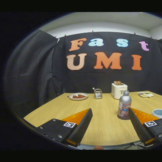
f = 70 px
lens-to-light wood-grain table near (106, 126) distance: 0.25 meters.
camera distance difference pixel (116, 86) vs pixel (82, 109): 0.08 meters.
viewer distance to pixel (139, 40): 0.59 meters.
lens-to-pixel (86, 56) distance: 0.84 meters.
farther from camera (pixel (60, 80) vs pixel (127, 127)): Pixel (60, 80).
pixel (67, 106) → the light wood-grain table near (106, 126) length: 0.35 meters.
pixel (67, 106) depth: 0.54 meters.
